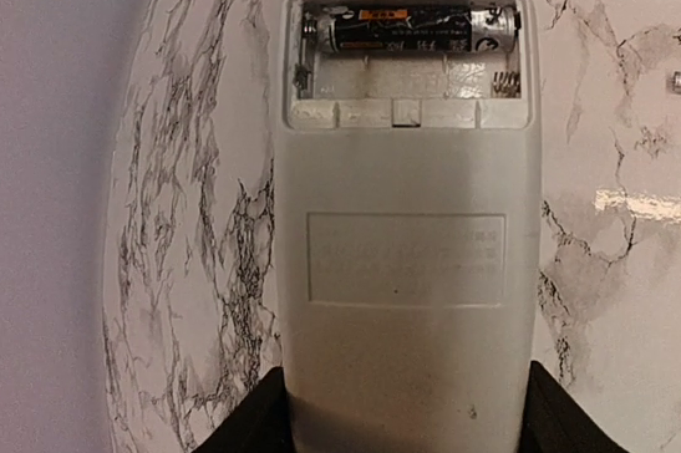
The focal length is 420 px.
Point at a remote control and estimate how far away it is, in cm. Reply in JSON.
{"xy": [405, 274], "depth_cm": 7.8}
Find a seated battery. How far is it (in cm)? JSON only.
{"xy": [411, 28], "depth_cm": 8.4}
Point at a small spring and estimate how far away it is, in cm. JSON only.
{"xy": [504, 85], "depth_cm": 8.5}
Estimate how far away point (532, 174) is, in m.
0.079
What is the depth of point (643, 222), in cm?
17.7
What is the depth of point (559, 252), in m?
0.196
